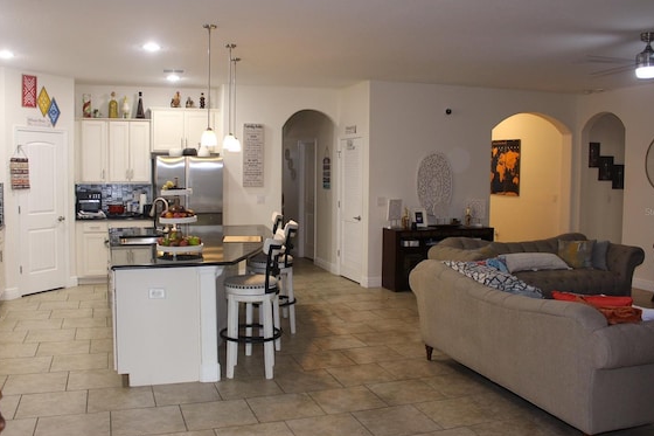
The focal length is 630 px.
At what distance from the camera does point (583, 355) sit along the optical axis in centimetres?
341

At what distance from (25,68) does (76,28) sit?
2.49 meters

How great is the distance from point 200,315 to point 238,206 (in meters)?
4.24

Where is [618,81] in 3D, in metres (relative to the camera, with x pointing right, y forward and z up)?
(3.70, 8.02, 1.74)

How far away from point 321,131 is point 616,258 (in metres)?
4.84

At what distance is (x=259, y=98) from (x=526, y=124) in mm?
4622

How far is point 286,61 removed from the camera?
21.9ft

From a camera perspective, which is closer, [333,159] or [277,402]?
[277,402]

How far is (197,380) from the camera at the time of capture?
459 centimetres

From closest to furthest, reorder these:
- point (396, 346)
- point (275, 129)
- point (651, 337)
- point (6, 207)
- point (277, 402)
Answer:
1. point (651, 337)
2. point (277, 402)
3. point (396, 346)
4. point (6, 207)
5. point (275, 129)

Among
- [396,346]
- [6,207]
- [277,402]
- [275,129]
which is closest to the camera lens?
[277,402]

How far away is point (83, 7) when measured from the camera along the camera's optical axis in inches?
179

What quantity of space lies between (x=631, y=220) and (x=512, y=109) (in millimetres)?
2194

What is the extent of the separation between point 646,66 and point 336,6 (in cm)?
277

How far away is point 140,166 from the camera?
339 inches

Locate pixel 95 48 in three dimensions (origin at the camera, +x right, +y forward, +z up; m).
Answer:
(-2.25, 6.02, 1.65)

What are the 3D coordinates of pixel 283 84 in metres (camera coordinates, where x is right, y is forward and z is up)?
(-0.59, 8.46, 1.80)

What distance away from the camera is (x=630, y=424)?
11.6 feet

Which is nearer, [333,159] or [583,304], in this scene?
[583,304]

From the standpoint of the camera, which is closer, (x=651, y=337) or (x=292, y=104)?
(x=651, y=337)

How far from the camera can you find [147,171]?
340 inches

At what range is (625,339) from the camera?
333 centimetres

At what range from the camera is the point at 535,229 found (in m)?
10.2
